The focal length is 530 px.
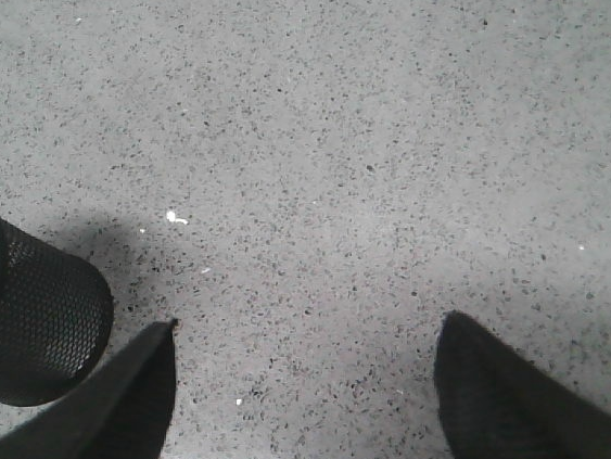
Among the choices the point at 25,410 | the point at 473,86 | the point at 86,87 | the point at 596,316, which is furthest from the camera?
the point at 86,87

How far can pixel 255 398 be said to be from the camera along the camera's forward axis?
0.878 feet

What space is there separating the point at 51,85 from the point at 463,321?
33.7cm

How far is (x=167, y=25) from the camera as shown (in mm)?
361

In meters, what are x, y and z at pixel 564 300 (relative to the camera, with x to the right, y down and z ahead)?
(0.128, 0.035, 0.265)

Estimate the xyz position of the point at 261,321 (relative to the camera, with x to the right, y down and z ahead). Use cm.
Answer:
(-2.3, 4.8, 28.0)

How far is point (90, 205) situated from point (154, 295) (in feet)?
0.24

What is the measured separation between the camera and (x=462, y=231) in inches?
11.16

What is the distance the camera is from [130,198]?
316 millimetres

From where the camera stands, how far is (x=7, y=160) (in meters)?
0.34

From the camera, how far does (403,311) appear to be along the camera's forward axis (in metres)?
0.27

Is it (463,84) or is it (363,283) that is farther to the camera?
(463,84)

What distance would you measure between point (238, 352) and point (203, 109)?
152 millimetres

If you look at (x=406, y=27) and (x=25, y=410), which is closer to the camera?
(x=25, y=410)

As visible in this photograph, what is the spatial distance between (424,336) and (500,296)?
4.4 cm

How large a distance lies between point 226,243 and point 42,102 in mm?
165

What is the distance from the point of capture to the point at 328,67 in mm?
332

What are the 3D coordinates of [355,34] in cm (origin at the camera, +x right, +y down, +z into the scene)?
(3.2, -12.6, 33.9)

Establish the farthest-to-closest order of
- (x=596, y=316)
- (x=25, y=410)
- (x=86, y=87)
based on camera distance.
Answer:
(x=86, y=87), (x=25, y=410), (x=596, y=316)

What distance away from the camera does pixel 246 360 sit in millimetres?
275

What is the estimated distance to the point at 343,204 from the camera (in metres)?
0.30

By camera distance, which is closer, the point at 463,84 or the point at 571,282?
the point at 571,282

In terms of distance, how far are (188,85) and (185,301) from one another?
14.1cm
